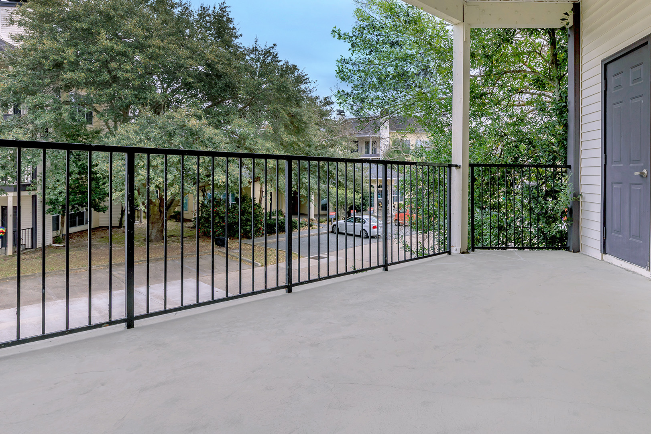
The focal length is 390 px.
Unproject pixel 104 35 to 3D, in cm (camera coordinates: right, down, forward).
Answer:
(-482, -406, 897)

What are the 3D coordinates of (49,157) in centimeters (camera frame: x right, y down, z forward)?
(-593, -135, 917)

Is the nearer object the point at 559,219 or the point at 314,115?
the point at 559,219

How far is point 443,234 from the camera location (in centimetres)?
440

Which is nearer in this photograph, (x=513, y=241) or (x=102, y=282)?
(x=513, y=241)

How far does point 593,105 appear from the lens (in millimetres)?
3669

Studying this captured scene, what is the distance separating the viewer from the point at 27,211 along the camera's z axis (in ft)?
40.1

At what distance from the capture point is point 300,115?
11.1 metres

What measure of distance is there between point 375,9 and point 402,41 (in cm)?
104

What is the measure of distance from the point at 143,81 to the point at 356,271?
8567 mm

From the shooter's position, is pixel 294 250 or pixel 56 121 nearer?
pixel 56 121

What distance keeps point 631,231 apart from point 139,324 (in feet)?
12.4

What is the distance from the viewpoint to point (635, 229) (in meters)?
3.11

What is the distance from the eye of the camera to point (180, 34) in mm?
9902

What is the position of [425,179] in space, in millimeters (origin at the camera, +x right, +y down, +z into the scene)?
(1020, -390, 3821)

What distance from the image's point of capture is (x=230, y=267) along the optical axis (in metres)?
9.84

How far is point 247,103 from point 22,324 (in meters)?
7.96

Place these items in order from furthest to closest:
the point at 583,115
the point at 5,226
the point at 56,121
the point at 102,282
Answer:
1. the point at 56,121
2. the point at 102,282
3. the point at 583,115
4. the point at 5,226

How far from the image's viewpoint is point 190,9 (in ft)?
34.4

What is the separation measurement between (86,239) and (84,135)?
517cm

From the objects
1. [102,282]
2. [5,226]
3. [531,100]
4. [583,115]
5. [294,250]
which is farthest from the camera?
[294,250]

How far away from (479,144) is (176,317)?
14.9ft

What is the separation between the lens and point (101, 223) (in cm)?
1579
